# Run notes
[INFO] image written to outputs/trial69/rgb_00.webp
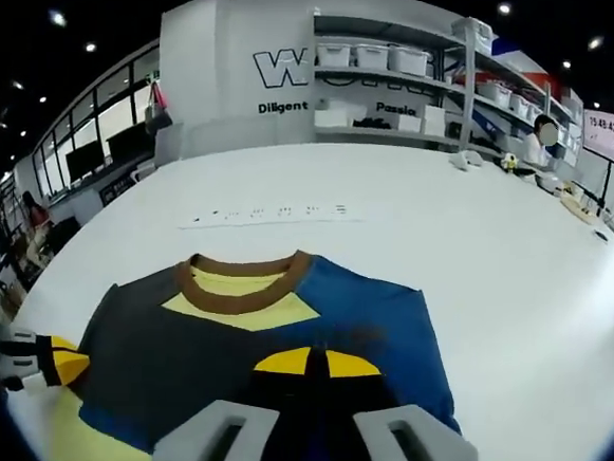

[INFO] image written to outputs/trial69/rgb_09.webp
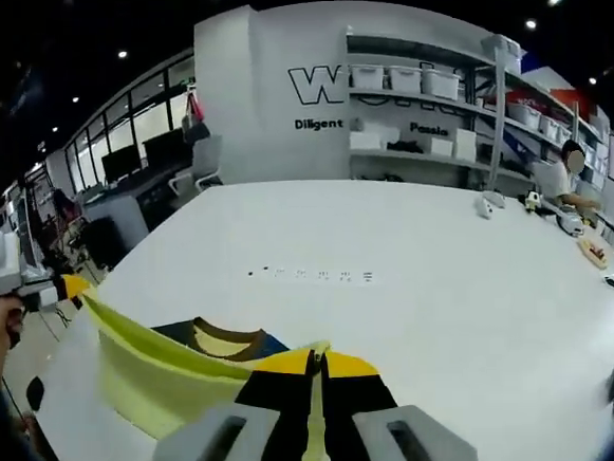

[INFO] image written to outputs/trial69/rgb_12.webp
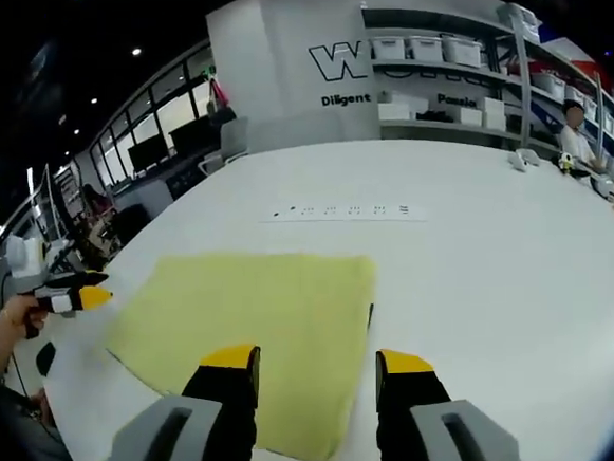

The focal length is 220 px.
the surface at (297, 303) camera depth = 227 millimetres.
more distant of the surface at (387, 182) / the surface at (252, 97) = The surface at (252, 97).
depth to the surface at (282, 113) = 2267 millimetres.
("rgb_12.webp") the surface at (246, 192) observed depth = 563 millimetres.
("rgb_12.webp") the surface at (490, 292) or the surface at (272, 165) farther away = The surface at (272, 165).
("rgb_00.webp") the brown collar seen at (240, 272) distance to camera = 218 millimetres.
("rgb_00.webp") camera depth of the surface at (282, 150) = 741 millimetres.
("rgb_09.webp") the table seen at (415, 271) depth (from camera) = 397 millimetres.
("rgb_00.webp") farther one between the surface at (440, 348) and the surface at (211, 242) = The surface at (211, 242).
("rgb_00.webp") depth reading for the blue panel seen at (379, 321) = 158 millimetres.
